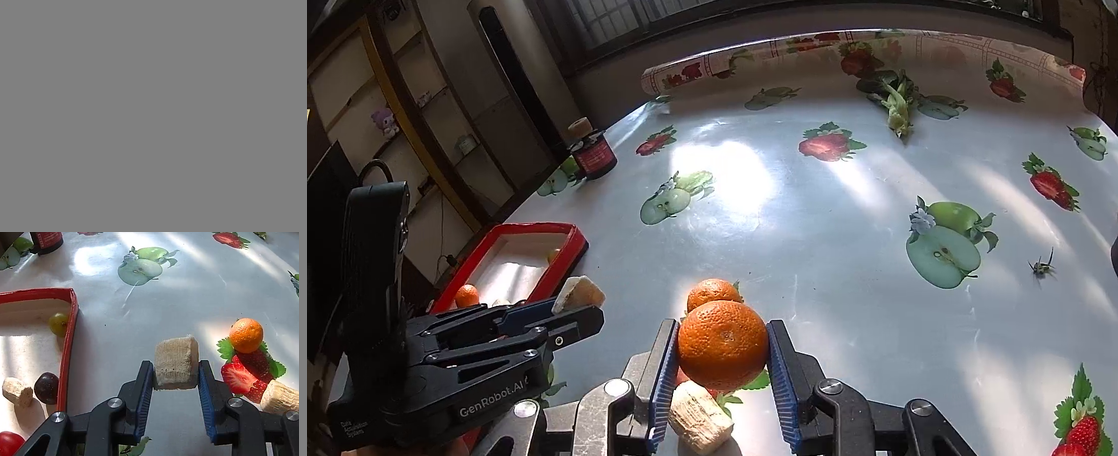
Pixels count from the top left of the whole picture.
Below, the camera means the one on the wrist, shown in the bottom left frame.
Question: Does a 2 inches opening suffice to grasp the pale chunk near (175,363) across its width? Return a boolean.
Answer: true

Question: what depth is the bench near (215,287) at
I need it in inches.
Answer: 9.6 inches

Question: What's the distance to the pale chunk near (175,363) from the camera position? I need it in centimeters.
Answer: 10.8 centimeters

